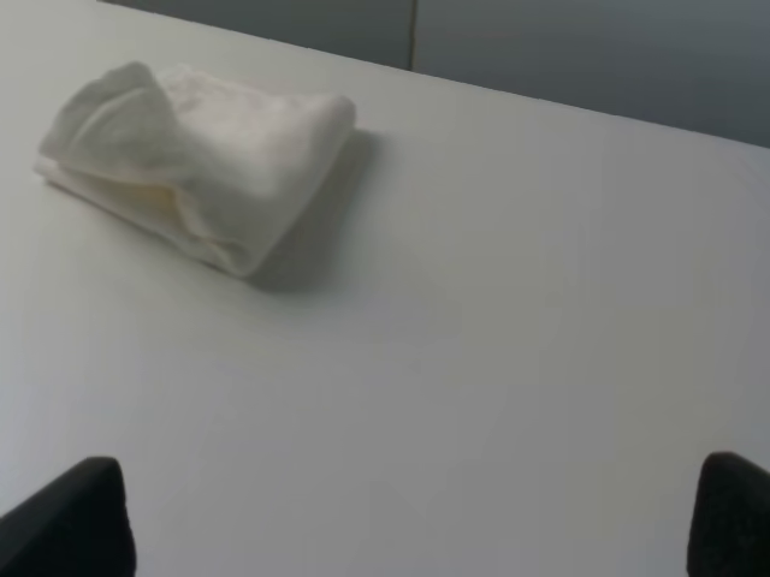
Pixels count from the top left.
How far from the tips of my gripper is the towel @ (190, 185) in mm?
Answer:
359
